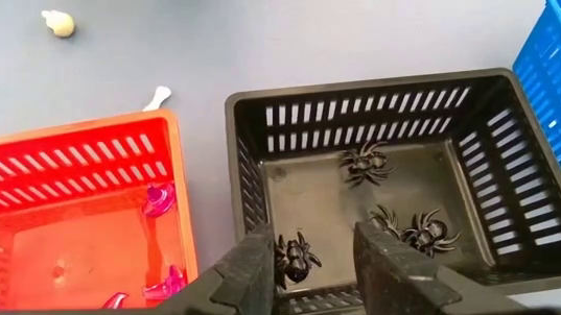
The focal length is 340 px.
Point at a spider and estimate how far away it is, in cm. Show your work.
Location: (366, 161)
Edge pixels: (349, 174), (385, 157)
Span in the image = sqrt((385 - 349)^2 + (174 - 157)^2) = 40 px
True span ≈ 2.6 cm
Distance = focal length * true span / span in the image = 340 * 2.6 / 40 = 22.1 cm
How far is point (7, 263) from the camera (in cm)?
18.9
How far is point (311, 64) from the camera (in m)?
0.244
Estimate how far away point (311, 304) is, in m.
0.157
